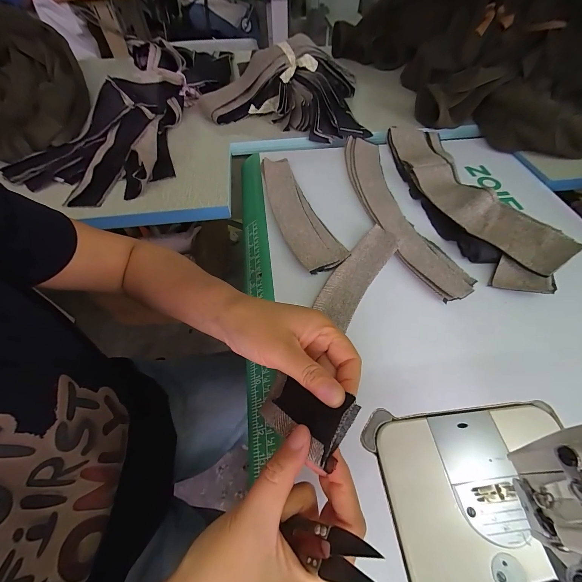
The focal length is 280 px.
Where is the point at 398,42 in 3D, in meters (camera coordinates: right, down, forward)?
(0.293, -0.681, 0.768)

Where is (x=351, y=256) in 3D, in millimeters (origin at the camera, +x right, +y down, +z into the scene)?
(83, -47, 386)

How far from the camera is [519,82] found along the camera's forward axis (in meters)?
0.54

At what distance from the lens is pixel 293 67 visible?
59.4 cm

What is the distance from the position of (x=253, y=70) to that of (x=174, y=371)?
668 mm

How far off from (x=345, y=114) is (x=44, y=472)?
68.6cm

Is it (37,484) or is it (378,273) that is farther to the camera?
(378,273)

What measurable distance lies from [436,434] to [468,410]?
4.3 centimetres

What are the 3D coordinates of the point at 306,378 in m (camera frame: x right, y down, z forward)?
(0.011, 0.063, 0.202)

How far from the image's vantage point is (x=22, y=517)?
20.8 cm

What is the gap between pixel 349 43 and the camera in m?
0.81

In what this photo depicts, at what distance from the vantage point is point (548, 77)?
51.0cm

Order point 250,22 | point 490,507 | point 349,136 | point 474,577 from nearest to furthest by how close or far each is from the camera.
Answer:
1. point 474,577
2. point 490,507
3. point 349,136
4. point 250,22

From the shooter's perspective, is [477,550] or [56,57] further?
[56,57]

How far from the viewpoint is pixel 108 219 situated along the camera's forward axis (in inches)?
17.37

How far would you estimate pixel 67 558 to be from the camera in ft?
0.77

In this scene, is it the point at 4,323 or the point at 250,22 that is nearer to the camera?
the point at 4,323

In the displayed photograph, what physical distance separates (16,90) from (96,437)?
0.75m

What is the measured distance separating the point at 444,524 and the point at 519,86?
0.72 m

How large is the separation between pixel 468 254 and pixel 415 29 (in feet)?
2.37

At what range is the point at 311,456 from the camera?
17.3 cm

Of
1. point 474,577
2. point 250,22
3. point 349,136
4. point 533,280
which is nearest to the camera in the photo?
point 474,577

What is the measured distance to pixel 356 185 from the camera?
0.48m
